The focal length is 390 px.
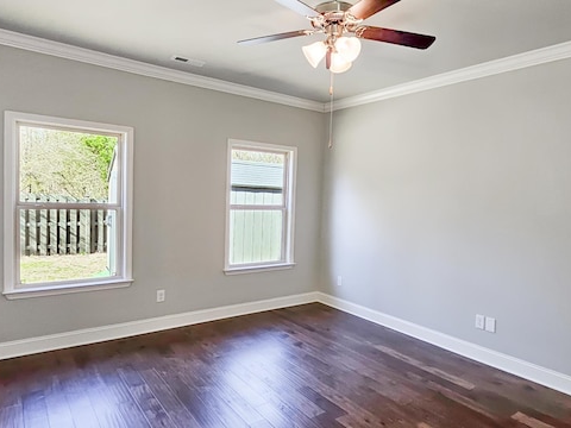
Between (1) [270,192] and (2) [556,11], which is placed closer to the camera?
(2) [556,11]

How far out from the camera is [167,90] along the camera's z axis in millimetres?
4067

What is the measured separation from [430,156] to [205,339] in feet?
9.58

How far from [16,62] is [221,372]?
3.03 metres

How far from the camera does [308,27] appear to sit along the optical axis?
2868mm

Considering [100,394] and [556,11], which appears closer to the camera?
[556,11]

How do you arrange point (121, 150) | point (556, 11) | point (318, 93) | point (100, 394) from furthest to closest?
point (318, 93), point (121, 150), point (100, 394), point (556, 11)

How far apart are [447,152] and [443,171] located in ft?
0.63

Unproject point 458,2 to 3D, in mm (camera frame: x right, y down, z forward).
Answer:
(1068, -1300, 2337)

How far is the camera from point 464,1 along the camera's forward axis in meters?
2.32

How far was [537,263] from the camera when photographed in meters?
3.08

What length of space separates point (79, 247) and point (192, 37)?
2188 mm

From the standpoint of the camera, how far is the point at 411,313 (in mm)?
4118

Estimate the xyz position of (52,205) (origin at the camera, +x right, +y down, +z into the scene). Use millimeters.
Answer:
(-2048, -79, 3572)

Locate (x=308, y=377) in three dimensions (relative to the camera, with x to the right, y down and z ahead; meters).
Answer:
(0.19, 1.30, 3.09)

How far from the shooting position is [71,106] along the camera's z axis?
3.56 meters

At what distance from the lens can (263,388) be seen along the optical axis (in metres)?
2.92

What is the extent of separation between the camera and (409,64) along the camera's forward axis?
3.48 m

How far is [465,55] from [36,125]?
369 centimetres

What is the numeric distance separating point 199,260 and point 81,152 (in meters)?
1.58

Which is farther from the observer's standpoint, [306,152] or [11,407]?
[306,152]

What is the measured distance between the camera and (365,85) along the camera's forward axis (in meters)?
4.21

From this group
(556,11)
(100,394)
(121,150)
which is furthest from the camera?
(121,150)
